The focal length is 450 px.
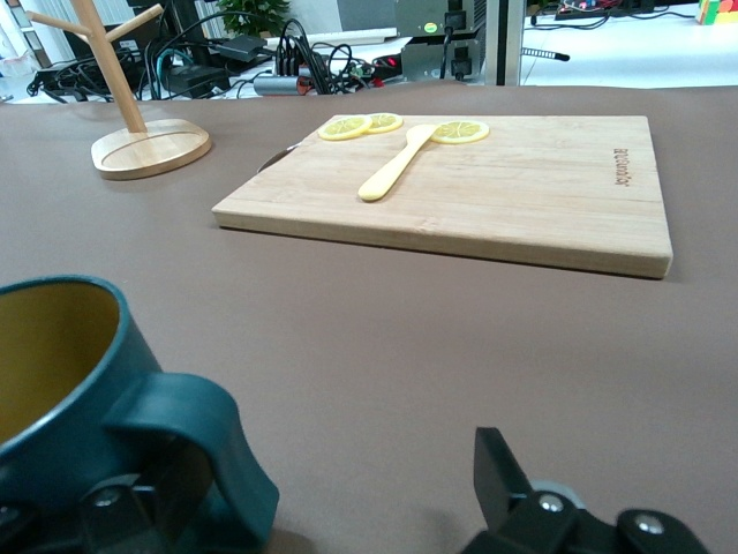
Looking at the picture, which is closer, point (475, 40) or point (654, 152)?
point (654, 152)

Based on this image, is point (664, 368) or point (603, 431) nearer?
point (603, 431)

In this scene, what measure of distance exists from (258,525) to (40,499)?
0.066 meters

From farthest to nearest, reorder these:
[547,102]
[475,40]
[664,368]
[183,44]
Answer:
[183,44], [475,40], [547,102], [664,368]

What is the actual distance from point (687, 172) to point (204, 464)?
39.9cm

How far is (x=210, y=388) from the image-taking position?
0.388 feet

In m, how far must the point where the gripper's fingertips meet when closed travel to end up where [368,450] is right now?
0.029

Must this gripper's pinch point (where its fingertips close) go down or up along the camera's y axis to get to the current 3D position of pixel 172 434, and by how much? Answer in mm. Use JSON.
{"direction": "up", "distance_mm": 26}

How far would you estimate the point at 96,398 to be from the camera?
0.101m

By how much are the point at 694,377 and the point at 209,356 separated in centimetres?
24.2

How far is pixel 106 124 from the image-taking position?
2.404 feet

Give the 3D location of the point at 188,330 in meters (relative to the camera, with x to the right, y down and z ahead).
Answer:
(-0.112, 0.030, 0.270)

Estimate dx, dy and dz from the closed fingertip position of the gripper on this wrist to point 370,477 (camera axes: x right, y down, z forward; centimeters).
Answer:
(1.0, 1.7, 1.6)

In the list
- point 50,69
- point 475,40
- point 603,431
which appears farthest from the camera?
point 50,69

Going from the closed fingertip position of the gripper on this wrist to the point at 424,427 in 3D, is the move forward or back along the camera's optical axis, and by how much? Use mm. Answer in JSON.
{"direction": "forward", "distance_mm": 32}

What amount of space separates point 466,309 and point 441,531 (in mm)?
125

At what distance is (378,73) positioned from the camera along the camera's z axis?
2.445ft

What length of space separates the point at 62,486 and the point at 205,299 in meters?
0.202

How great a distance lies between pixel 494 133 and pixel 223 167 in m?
0.290

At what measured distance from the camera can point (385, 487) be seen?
177 millimetres

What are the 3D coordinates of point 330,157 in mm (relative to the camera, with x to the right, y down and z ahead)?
(-40, -119, 427)

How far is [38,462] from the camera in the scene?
0.093 metres

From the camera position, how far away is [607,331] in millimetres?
229

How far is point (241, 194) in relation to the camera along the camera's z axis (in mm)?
385

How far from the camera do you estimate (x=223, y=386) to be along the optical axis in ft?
0.756

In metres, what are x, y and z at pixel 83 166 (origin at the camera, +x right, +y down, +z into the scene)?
(-0.366, -0.146, 0.561)

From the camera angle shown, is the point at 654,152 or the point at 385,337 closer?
the point at 385,337
